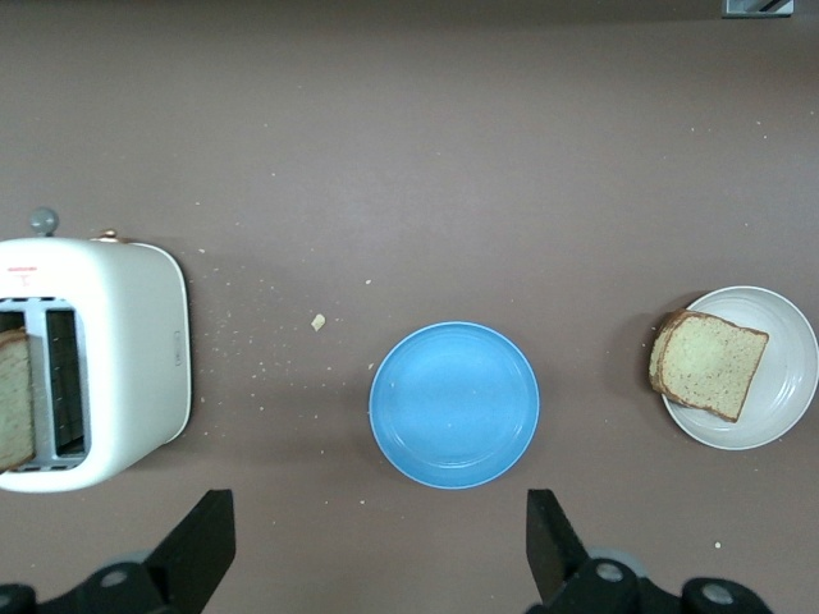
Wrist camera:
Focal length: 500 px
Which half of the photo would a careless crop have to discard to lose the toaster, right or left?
Left.
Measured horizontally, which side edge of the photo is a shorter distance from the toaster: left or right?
Left.
